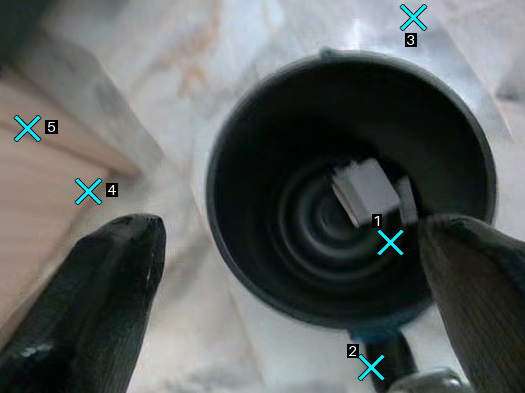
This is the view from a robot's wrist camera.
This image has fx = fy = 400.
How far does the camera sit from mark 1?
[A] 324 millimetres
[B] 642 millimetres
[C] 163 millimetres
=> [B] 642 millimetres
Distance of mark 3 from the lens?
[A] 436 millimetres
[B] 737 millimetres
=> [B] 737 millimetres
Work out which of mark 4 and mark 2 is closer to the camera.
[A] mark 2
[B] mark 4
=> [A] mark 2
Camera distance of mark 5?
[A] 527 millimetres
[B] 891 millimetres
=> [A] 527 millimetres
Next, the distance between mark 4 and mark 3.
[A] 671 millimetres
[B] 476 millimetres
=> [A] 671 millimetres
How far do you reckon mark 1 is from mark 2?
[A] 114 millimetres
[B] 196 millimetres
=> [B] 196 millimetres
